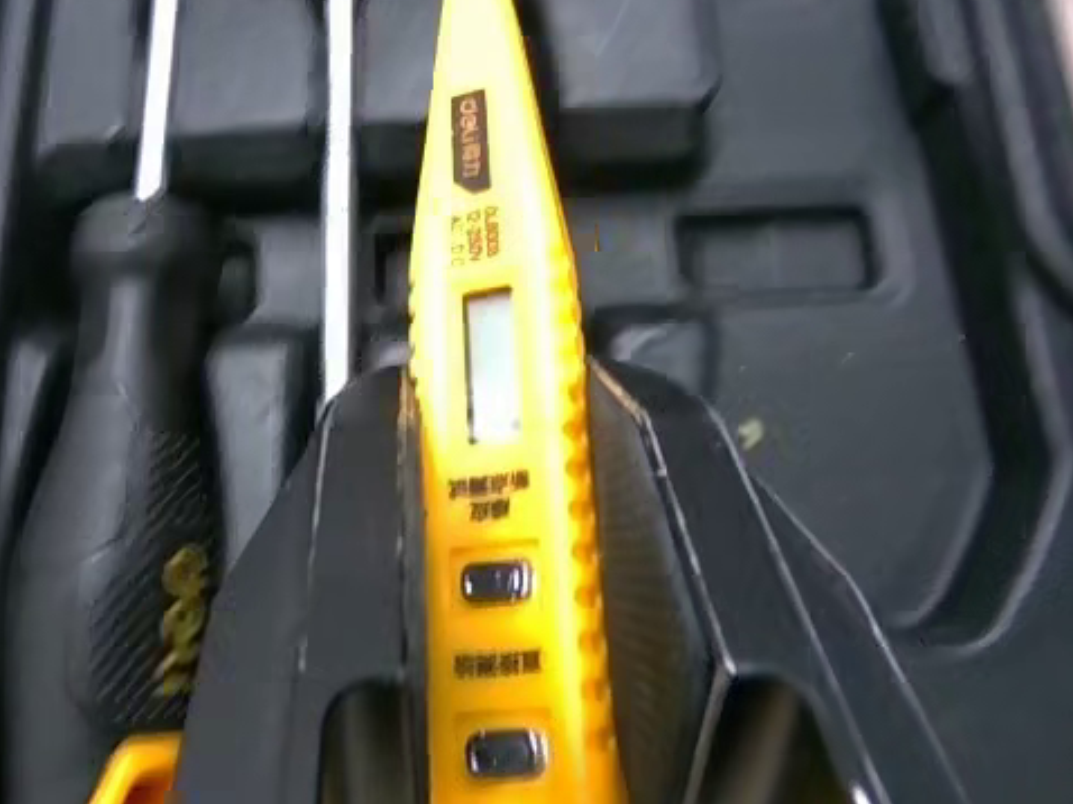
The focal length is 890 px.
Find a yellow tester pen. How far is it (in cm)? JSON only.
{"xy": [528, 791], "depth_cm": 8.1}
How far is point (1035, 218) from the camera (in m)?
0.107
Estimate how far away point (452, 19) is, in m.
0.118
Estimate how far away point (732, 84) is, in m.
0.135
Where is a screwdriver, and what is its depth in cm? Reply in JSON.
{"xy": [115, 562], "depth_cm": 10.5}
